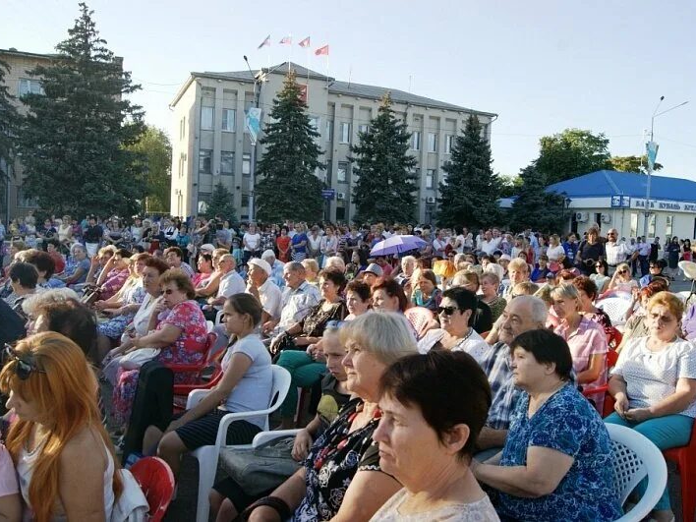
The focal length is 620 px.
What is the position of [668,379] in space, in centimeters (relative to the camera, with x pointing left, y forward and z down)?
(-202, 392, 75)

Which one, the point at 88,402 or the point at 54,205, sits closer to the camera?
the point at 88,402

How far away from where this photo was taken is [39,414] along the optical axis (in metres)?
2.39

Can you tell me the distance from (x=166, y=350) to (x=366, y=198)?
34.7m

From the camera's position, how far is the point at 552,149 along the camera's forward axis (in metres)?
60.7

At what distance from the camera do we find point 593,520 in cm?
242

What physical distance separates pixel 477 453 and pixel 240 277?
557 cm

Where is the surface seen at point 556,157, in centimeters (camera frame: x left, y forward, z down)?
(-2010, 5981, -993)

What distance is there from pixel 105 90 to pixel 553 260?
2584 cm

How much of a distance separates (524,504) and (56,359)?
6.38ft

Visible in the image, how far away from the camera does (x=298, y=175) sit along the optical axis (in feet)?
122

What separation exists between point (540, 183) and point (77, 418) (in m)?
38.6

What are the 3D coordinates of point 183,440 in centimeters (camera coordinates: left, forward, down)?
(98, 371, 107)

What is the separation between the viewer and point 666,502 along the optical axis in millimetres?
3163

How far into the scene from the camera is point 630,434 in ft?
9.78

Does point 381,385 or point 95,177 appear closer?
point 381,385

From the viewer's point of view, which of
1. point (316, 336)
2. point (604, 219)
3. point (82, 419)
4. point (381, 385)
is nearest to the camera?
point (381, 385)

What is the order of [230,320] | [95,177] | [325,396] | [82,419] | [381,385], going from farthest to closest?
[95,177] → [230,320] → [325,396] → [82,419] → [381,385]

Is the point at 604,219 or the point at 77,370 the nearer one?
the point at 77,370

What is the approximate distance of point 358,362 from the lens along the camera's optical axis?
8.89ft

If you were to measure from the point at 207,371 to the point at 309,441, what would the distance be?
4074 mm

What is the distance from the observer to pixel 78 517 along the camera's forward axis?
7.46ft

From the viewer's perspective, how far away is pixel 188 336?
196 inches
